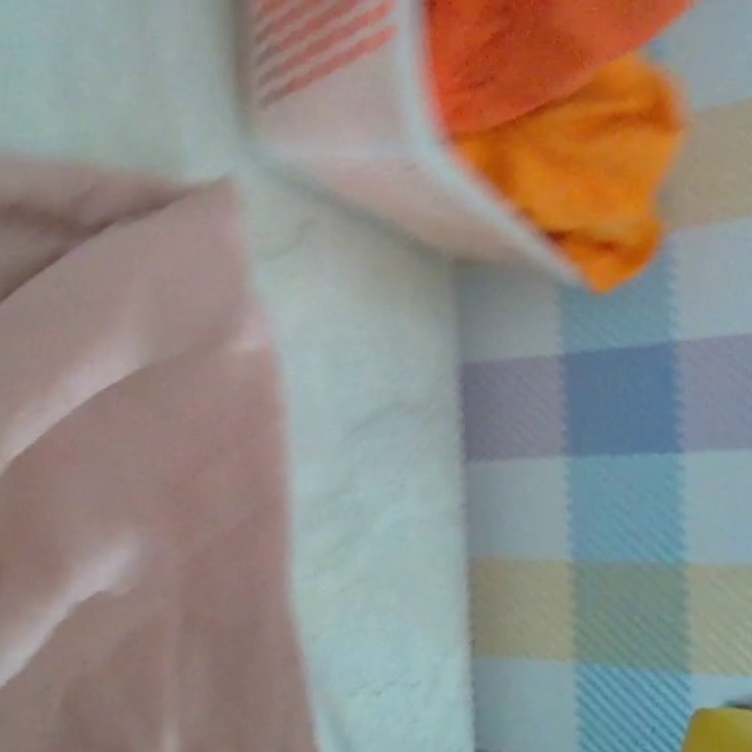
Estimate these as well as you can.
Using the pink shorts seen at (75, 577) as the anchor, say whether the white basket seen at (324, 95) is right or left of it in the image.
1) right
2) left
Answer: 1
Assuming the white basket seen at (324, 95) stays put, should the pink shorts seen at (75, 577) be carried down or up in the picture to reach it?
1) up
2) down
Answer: 1
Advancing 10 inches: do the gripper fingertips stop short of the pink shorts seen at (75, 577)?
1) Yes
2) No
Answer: 2
